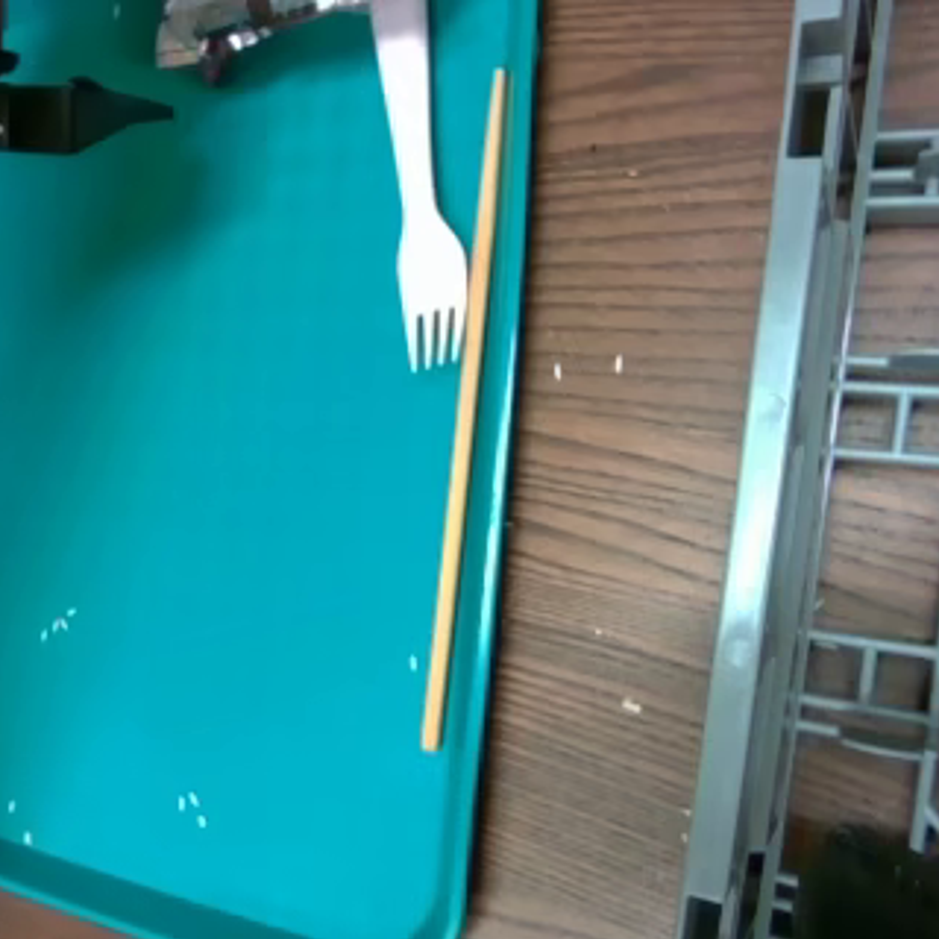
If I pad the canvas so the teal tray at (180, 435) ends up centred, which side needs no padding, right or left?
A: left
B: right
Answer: B: right
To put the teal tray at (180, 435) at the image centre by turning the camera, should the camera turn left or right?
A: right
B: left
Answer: B: left
